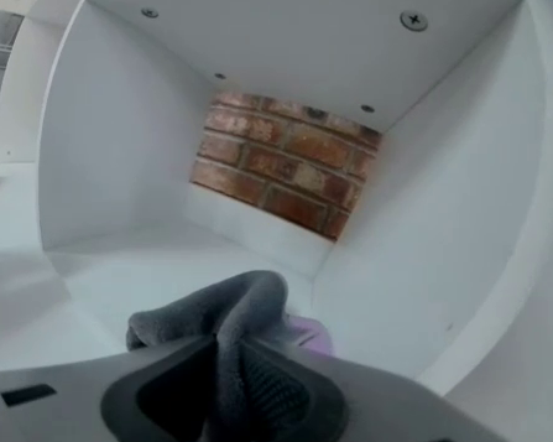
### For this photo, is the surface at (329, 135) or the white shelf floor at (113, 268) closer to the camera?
The white shelf floor at (113, 268)

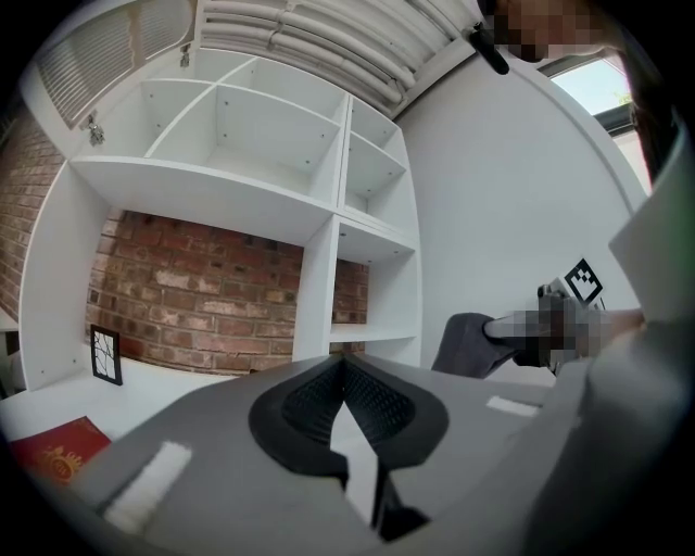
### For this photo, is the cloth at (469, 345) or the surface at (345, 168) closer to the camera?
The cloth at (469, 345)

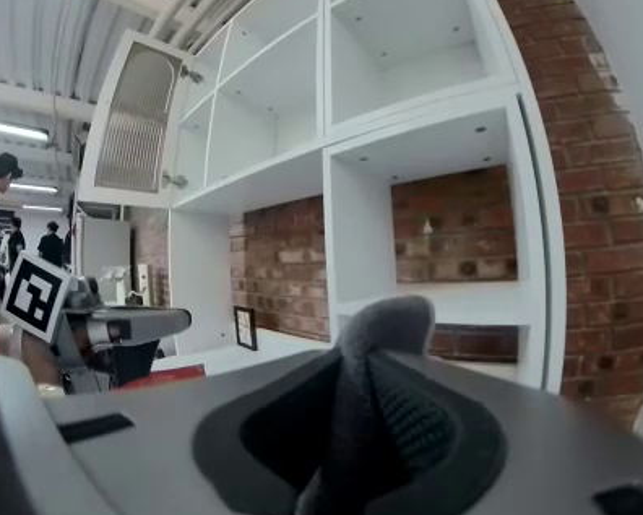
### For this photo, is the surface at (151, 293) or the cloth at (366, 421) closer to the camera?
The cloth at (366, 421)

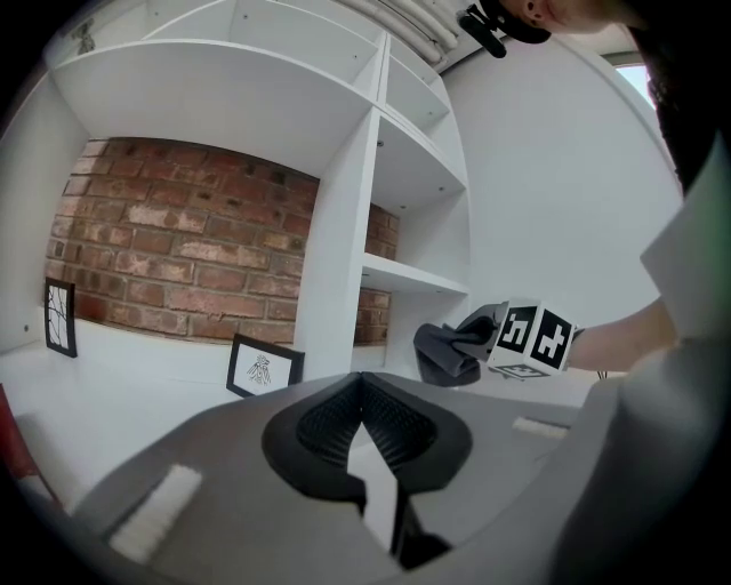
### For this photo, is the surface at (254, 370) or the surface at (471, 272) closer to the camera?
The surface at (254, 370)

